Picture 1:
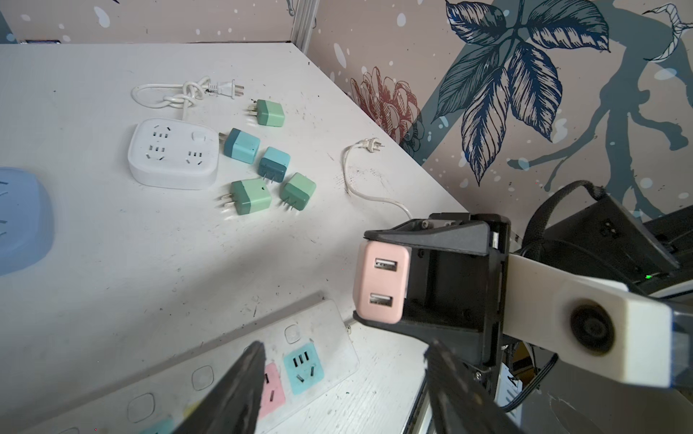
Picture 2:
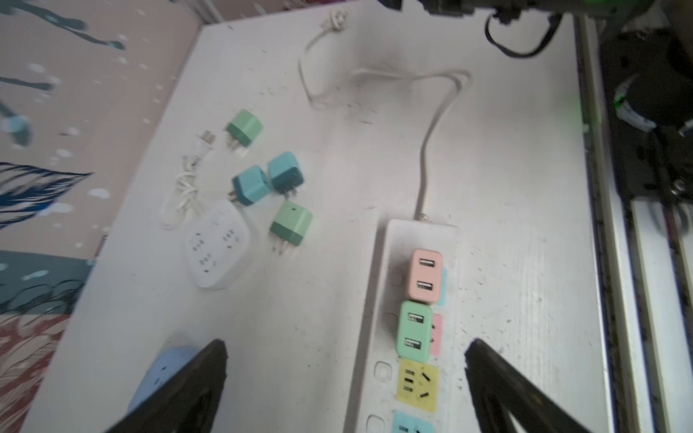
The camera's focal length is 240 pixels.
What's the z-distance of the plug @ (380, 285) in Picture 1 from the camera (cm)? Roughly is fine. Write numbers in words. Thirteen centimetres
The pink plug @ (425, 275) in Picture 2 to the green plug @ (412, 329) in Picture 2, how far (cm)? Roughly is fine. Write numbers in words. Four centimetres
